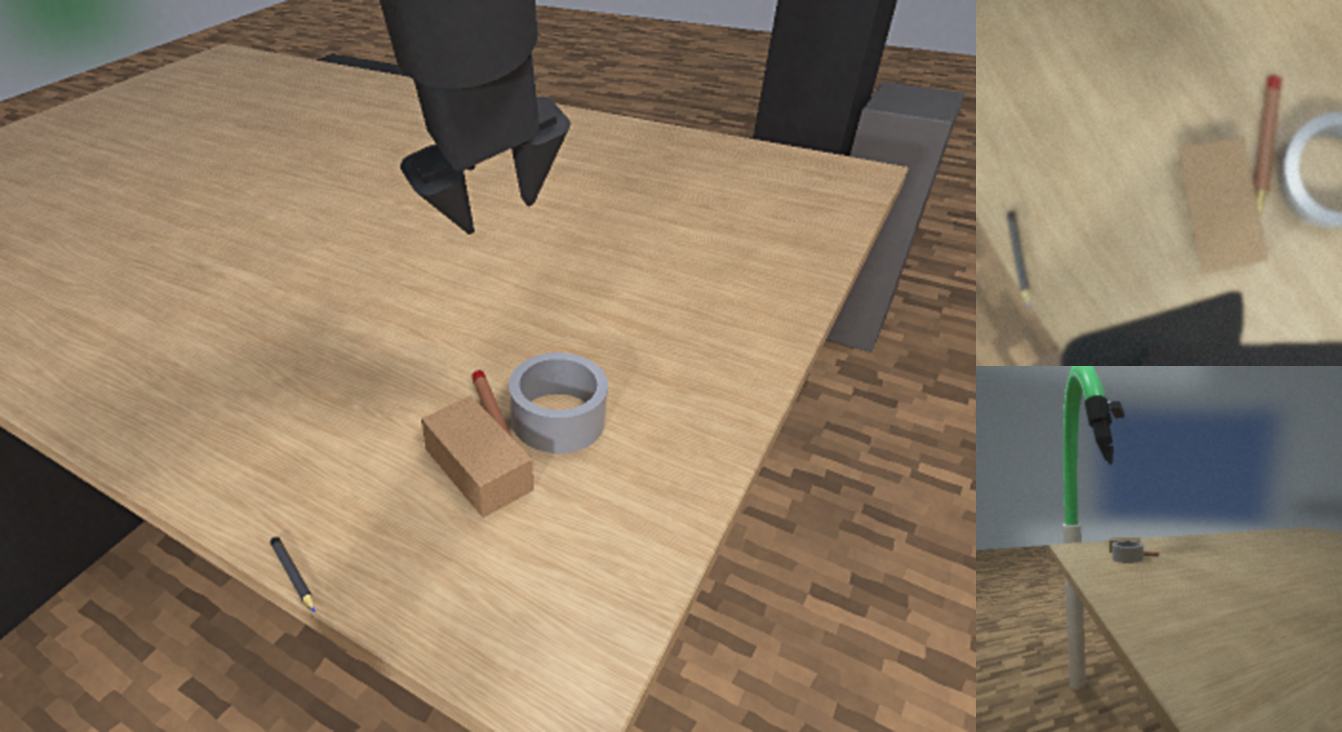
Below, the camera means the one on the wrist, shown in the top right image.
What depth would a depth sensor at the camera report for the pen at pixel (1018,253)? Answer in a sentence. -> The estimated depth of the pen at pixel (1018,253) from the camera is 0.442 meters.
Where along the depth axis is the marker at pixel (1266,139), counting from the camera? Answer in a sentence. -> From where the picture was taken, the marker at pixel (1266,139) is about 0.431 meters away.
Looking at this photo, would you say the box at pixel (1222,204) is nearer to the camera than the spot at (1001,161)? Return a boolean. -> true
